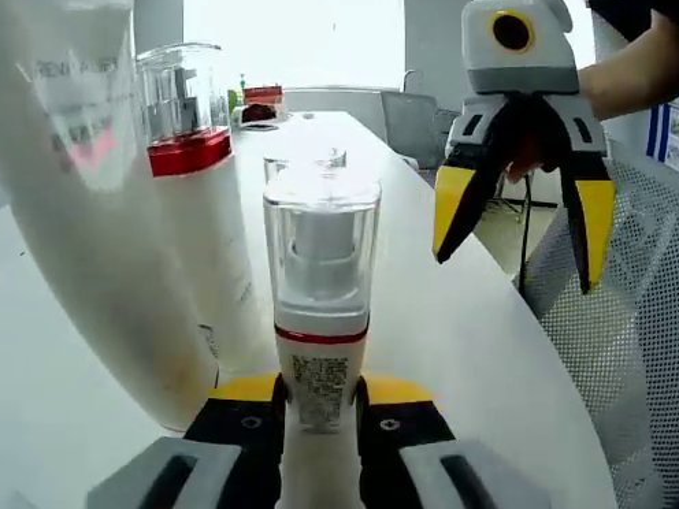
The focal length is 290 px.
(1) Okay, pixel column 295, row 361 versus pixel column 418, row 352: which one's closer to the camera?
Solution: pixel column 295, row 361
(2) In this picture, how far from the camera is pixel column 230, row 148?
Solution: approximately 4.4 inches
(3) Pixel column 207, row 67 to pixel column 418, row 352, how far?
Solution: approximately 7.6 inches
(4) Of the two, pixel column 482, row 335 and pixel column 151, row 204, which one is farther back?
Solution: pixel column 482, row 335
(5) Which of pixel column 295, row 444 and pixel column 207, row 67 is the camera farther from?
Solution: pixel column 295, row 444
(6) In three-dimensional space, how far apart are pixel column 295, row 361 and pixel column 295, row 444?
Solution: approximately 2.8 inches
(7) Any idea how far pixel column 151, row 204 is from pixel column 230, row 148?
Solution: approximately 2.0 inches
